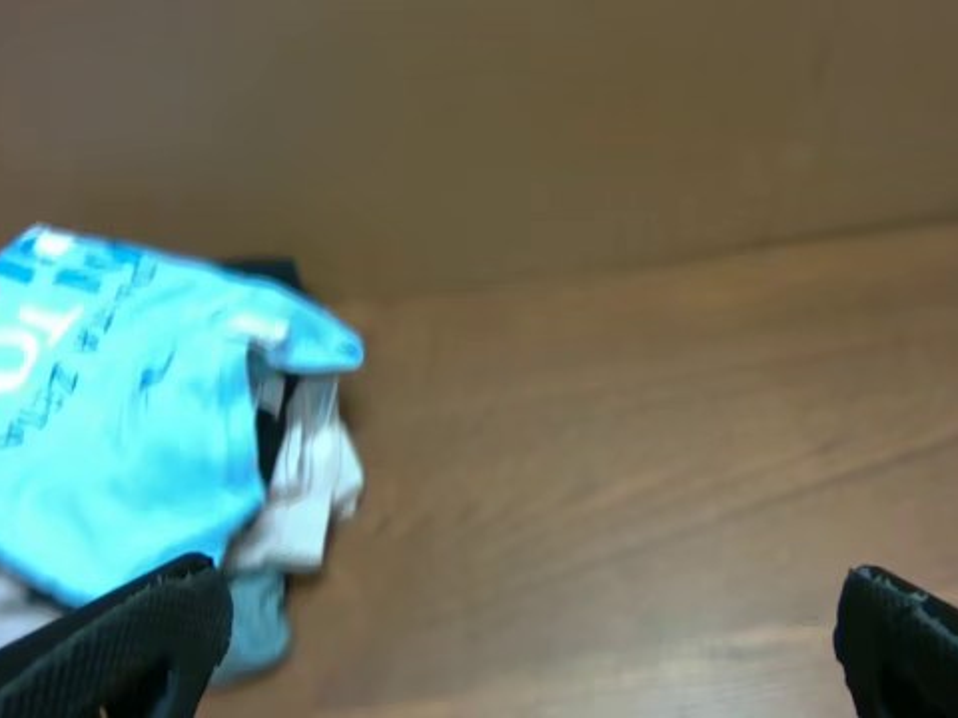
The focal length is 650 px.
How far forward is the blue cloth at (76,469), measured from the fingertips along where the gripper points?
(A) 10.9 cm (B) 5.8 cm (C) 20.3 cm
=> (C) 20.3 cm
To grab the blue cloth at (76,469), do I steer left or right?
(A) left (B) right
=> (A) left
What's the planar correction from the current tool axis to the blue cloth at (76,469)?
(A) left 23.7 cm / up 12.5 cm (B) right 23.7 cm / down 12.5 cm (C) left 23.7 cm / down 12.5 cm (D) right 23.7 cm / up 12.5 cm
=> (C) left 23.7 cm / down 12.5 cm
